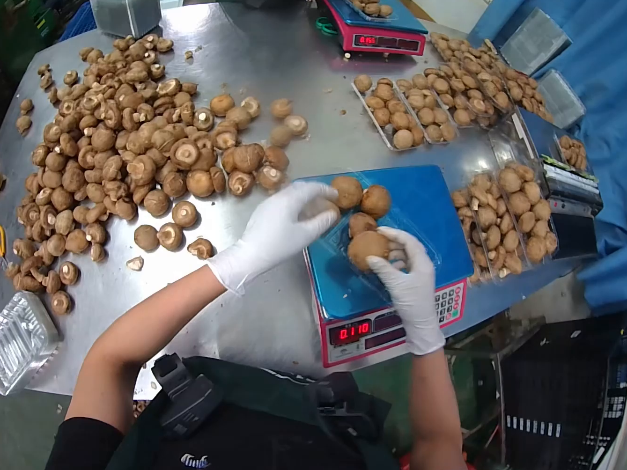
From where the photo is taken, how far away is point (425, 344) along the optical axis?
32.4 cm

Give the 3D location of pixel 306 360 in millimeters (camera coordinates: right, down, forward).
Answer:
(-9, 221, 473)

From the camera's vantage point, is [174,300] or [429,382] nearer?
[174,300]

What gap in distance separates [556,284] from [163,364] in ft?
4.855

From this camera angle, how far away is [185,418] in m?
0.201

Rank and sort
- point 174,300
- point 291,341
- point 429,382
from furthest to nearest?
1. point 291,341
2. point 429,382
3. point 174,300

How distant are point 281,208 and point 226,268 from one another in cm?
8.9

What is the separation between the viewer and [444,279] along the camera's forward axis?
44.9cm

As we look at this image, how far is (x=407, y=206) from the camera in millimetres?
464

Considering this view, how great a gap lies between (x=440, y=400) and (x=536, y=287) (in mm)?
538

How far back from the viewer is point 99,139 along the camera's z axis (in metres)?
0.394

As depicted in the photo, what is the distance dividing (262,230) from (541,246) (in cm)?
54.0

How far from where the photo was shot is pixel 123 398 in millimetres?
211

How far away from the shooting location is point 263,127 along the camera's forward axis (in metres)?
0.585

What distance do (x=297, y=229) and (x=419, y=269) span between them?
0.156 m

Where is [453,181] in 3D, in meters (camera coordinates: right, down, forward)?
(0.337, -0.124, 0.624)

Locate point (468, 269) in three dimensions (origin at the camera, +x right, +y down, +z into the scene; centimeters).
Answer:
(28.3, 6.5, 46.6)

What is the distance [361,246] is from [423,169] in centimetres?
24.7

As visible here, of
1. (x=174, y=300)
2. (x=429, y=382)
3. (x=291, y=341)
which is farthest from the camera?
(x=291, y=341)

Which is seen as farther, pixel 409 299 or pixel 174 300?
pixel 409 299

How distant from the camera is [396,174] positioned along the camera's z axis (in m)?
0.480

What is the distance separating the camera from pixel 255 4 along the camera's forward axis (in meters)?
0.651
